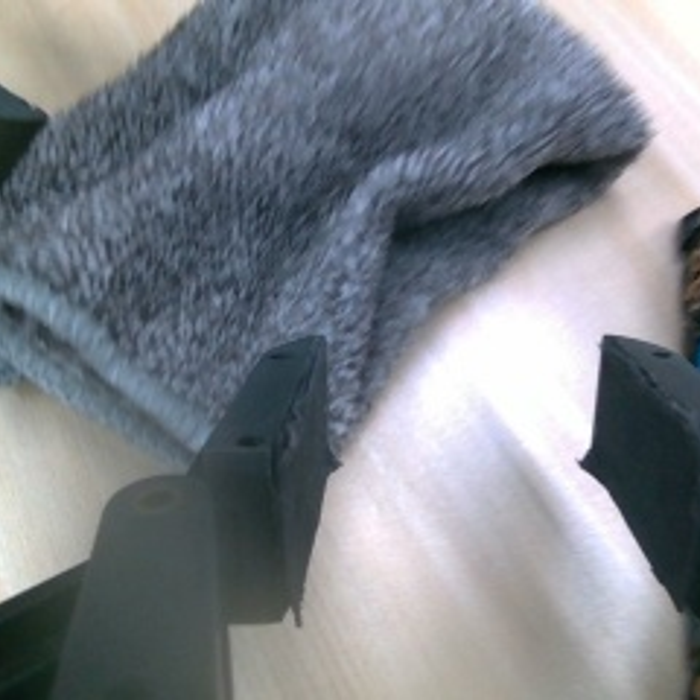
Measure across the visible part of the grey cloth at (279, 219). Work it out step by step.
True size ~ 15.1 cm
Edges: (8, 381), (579, 40)
Apparent size = sqrt((579 - 8)**2 + (381 - 40)**2) = 665 px
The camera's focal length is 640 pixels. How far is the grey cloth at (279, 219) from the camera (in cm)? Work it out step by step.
Depth = focal length * true size / apparent size = 640 * 15.1 / 665 = 14.5 cm
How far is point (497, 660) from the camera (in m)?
0.12
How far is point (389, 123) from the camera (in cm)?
13.7
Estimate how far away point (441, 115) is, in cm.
13.7
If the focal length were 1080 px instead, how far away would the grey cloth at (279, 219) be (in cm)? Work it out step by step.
Depth = focal length * true size / apparent size = 1080 * 15.1 / 665 = 24.5 cm
